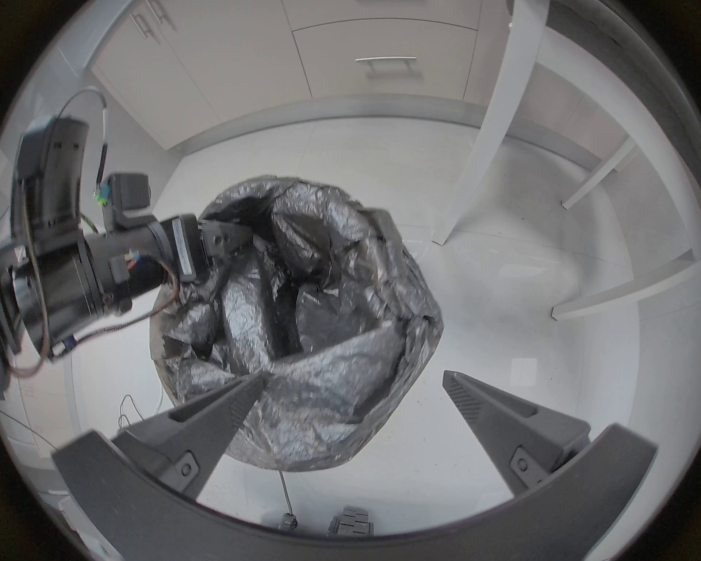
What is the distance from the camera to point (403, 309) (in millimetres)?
109

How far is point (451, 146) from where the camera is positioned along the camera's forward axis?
0.451 metres

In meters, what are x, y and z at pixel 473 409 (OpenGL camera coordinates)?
(0.053, -0.055, -0.062)

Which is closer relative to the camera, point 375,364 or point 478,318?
point 375,364

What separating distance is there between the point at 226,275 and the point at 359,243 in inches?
4.61

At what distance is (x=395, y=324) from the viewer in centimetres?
10.7

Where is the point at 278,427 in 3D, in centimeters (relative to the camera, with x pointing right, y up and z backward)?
(-4.7, -9.4, -9.9)

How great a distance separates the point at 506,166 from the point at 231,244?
2.319 ft

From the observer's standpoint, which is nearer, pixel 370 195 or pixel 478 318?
pixel 478 318

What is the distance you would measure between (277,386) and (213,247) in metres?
0.116

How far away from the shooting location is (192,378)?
101 millimetres

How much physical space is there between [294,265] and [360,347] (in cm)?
13.1

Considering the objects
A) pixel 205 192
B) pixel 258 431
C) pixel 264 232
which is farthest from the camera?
pixel 205 192

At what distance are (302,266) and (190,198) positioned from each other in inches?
28.24

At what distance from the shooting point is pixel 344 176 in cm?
46.1

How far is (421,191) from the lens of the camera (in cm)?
41.8

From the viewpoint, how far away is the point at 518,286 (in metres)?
0.328

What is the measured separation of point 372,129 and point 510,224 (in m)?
0.498

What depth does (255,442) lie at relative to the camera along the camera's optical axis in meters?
0.095

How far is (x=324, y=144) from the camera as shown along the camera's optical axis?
1.677ft

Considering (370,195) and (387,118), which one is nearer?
(370,195)

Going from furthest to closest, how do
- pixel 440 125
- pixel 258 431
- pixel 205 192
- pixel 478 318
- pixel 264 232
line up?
pixel 205 192 → pixel 440 125 → pixel 478 318 → pixel 264 232 → pixel 258 431

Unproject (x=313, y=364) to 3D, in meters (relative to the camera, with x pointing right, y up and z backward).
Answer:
(-0.023, -0.052, -0.112)
